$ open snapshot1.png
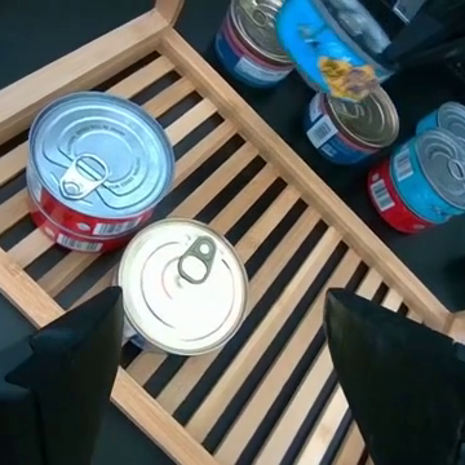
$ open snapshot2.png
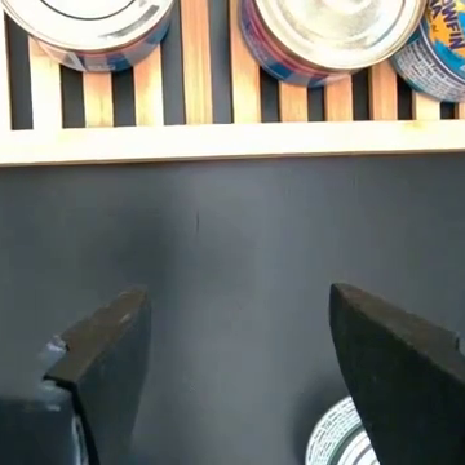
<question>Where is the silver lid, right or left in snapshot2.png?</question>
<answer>right</answer>
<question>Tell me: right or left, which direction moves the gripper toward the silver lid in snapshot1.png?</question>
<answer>right</answer>
